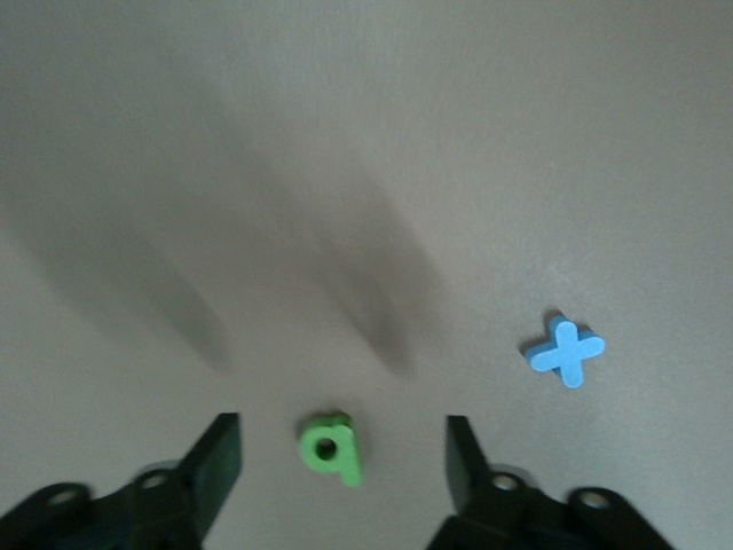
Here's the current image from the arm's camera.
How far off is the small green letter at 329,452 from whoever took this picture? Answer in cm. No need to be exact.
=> 20
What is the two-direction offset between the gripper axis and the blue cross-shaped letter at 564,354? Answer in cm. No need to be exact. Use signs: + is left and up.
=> [-9, 3]
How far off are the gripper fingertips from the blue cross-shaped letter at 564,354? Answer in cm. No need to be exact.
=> 10
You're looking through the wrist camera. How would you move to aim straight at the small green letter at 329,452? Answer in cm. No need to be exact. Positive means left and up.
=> [1, -2]
